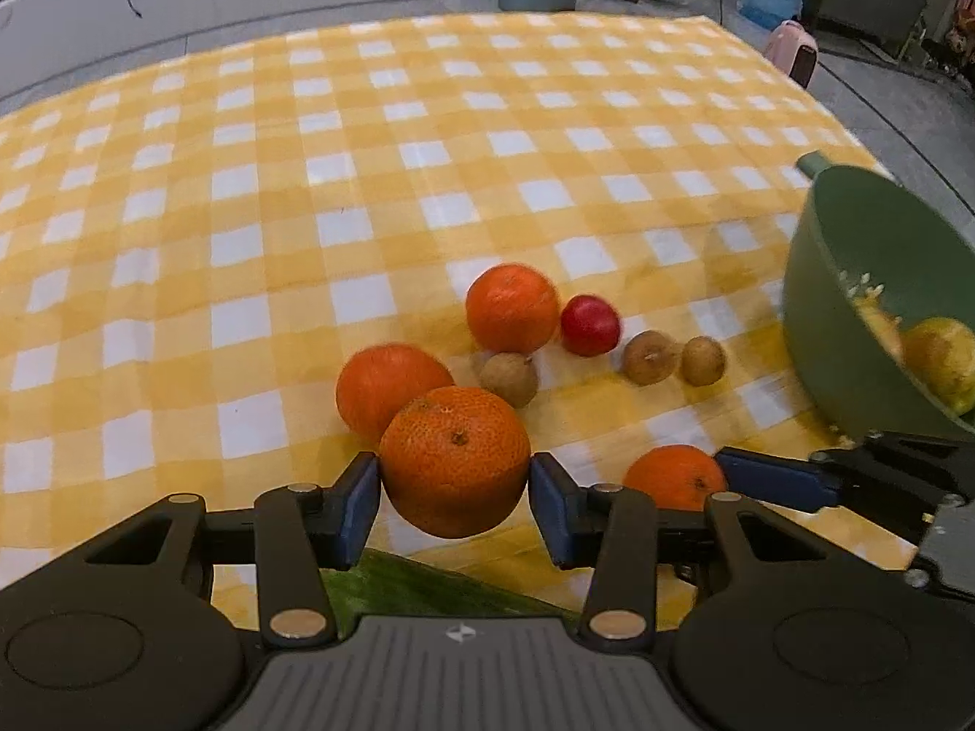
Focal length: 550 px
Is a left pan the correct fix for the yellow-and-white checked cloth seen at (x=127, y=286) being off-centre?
yes
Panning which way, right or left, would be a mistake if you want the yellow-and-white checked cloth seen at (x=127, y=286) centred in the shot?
right
